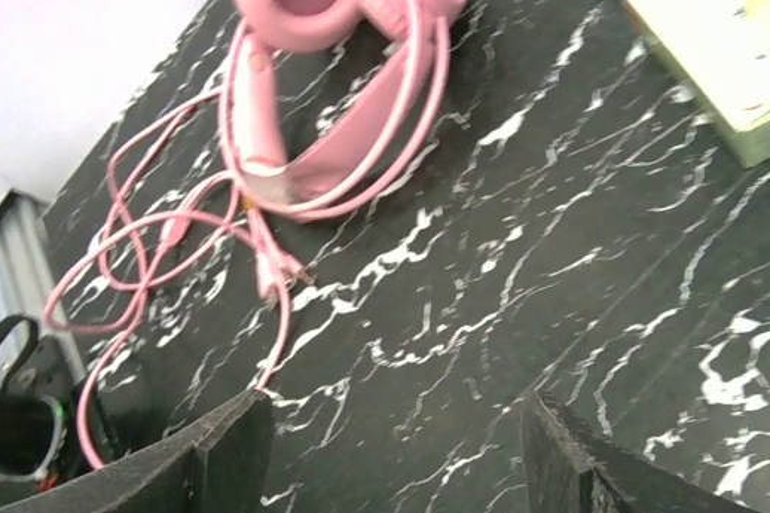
Q: How far do the arm's fingertips sit from the bulky pink over-ear headset @ x=305, y=2?
A: Around 38.9 centimetres
